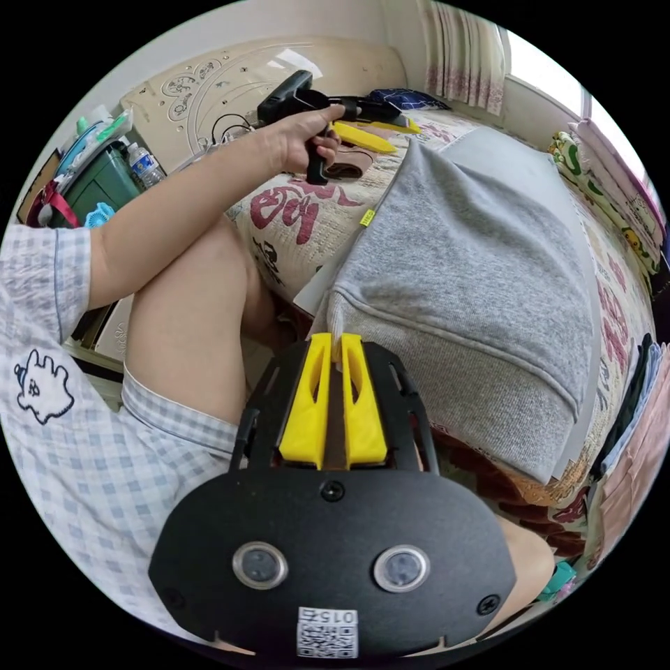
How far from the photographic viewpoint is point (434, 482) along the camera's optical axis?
0.145 ft

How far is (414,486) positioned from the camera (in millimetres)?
43

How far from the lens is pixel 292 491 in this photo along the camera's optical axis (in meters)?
0.04

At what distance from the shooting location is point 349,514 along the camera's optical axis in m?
0.04

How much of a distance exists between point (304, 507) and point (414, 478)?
0.03m

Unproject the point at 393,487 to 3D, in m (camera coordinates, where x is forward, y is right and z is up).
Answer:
(0.044, 0.017, -0.041)

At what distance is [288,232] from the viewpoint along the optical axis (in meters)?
0.36

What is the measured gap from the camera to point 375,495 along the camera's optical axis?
43 mm

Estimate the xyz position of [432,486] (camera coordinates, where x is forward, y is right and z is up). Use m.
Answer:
(0.043, 0.029, -0.043)

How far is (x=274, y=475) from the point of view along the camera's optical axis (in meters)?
0.05

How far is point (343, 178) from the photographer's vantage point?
0.39 m

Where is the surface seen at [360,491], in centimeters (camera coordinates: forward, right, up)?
(4.4, 0.8, -4.2)
